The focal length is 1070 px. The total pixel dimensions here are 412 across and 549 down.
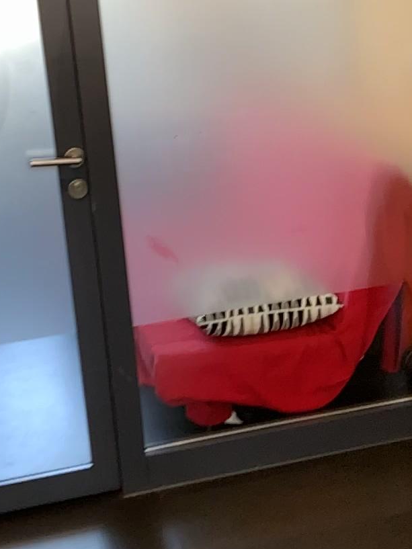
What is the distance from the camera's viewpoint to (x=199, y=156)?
300 centimetres

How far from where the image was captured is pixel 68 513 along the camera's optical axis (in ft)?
10.2

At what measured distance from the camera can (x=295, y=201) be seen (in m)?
3.13

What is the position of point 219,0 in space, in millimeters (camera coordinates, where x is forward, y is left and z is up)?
(2884, -36, 747)

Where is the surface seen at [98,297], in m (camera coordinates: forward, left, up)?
(3.03, 0.30, -0.06)

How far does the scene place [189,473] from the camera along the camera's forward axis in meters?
3.20

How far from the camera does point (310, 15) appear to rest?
116 inches

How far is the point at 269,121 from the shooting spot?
119 inches

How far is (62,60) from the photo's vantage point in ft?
9.25

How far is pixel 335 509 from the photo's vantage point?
302cm

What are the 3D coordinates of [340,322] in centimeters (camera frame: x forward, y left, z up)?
(331, -42, -15)

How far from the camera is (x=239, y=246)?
311 centimetres
